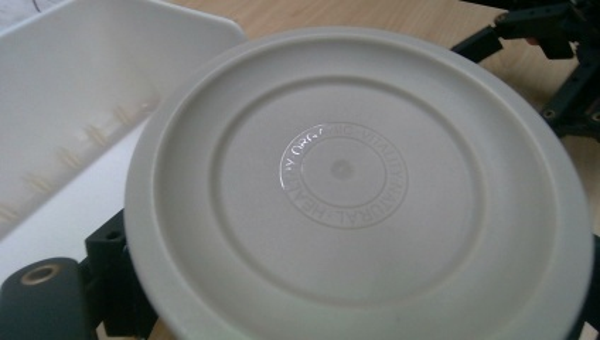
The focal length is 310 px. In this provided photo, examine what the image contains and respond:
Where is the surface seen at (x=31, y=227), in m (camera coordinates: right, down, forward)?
(-0.178, 0.038, 0.202)

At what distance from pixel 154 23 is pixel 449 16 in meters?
0.304

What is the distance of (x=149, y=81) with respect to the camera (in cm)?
24.4

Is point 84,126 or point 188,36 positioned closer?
point 188,36

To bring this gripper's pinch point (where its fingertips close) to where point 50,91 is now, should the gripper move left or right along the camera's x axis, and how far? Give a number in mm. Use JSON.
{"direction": "left", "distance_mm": 169}

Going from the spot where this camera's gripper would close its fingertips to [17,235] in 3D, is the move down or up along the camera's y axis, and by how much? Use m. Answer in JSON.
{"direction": "down", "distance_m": 0.035}

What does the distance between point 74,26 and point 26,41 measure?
2.8 cm

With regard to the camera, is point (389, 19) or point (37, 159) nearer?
point (37, 159)

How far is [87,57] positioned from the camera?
20.5 centimetres

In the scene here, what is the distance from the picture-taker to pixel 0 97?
0.576 ft

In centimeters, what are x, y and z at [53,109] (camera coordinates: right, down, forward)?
(-16.2, -4.0, 19.9)

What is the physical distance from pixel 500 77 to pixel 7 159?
375mm

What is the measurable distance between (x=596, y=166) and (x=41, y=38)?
36.7cm

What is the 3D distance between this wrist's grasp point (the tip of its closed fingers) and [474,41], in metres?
0.221

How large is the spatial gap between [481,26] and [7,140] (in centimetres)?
41.6

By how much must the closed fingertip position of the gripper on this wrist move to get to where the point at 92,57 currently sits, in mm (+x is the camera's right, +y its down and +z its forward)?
(-151, -84, 94)

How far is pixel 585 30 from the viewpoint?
197 millimetres

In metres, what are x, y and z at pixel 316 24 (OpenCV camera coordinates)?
(0.018, -0.161, 0.339)

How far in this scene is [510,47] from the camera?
295mm

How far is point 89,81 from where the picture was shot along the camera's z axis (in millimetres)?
211

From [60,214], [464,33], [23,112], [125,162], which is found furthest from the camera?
[464,33]

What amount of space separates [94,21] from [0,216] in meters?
0.138

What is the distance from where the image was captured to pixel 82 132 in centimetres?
22.0

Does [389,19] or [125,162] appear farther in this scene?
[389,19]

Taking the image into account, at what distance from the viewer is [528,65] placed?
10.94 inches

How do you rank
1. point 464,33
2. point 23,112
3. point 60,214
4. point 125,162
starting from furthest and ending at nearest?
point 464,33 → point 125,162 → point 60,214 → point 23,112

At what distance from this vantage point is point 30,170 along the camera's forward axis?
0.200 m
